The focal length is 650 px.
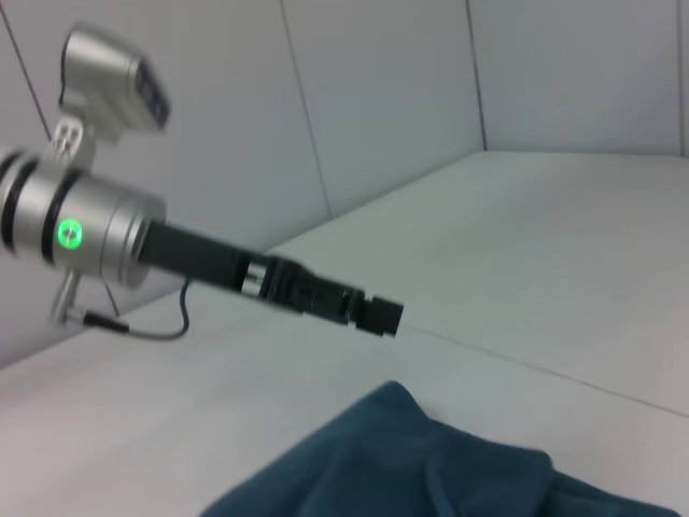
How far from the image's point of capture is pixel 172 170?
911mm

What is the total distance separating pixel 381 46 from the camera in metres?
1.083

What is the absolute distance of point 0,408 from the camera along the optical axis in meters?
0.713

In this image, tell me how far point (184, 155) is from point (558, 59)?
2.019 feet

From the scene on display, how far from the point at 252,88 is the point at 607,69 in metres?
0.542

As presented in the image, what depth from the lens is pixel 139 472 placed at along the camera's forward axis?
1.820 ft

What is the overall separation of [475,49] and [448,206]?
35.5cm

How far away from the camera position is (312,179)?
1.049 metres

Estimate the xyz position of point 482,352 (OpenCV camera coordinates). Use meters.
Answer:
(0.121, 0.085, 0.600)

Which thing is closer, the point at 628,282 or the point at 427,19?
the point at 628,282

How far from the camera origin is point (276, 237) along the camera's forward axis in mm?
1030

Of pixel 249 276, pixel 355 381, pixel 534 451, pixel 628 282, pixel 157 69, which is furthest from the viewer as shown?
pixel 157 69

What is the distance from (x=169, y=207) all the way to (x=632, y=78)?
0.708 meters

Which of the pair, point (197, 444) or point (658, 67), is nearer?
point (197, 444)

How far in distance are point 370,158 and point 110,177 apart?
433 mm

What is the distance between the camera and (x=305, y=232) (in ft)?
3.481

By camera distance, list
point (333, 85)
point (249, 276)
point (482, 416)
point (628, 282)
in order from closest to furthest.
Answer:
point (249, 276) < point (482, 416) < point (628, 282) < point (333, 85)

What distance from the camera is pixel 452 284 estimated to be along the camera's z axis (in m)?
0.746

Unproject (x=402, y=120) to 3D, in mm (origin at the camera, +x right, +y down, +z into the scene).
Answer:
(88, -245, 1136)

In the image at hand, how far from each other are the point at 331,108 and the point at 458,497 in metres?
0.739

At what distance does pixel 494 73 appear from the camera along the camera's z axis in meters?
1.173

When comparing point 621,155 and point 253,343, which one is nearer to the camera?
point 253,343

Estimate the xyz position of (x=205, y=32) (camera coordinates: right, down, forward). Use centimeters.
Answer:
(-20.1, -31.4, 90.4)
